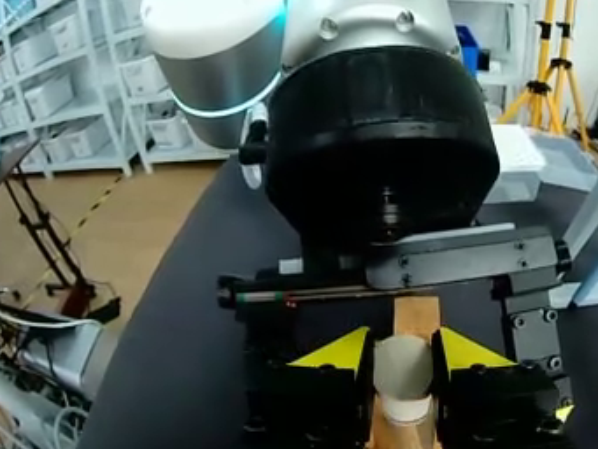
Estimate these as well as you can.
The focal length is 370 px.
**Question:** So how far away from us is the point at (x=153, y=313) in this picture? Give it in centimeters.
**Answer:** 43.9 cm

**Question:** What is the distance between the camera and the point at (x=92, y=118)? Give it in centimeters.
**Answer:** 262.5 cm

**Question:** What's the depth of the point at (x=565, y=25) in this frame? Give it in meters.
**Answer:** 1.261 m

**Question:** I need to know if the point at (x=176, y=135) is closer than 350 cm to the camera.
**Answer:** yep

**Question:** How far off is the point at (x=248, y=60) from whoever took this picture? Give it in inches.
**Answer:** 9.2 in

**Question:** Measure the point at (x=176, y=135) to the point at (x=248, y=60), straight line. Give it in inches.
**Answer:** 87.4 in

